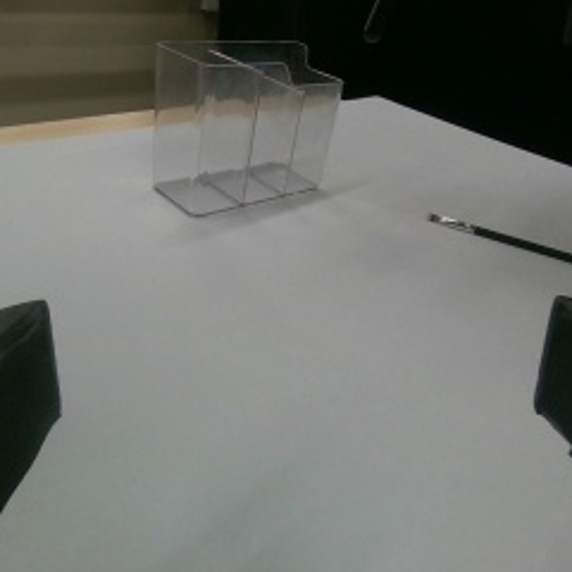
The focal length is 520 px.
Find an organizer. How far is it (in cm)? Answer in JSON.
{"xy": [246, 103], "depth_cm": 32.3}
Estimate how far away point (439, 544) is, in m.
0.178
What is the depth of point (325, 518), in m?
0.181
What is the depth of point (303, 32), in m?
1.332
